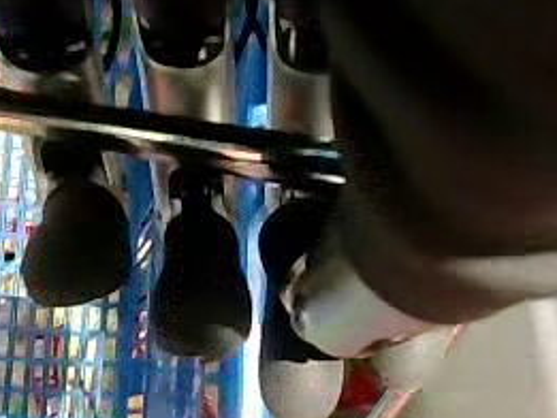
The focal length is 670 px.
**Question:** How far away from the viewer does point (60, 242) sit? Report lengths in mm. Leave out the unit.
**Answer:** 114

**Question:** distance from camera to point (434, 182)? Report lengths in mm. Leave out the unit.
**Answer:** 68

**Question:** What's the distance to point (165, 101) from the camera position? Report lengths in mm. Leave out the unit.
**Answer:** 124

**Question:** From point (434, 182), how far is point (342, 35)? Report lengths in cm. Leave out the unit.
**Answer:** 1.6

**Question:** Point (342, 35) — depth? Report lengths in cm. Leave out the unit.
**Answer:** 6.8

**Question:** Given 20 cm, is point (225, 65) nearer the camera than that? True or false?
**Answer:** True.

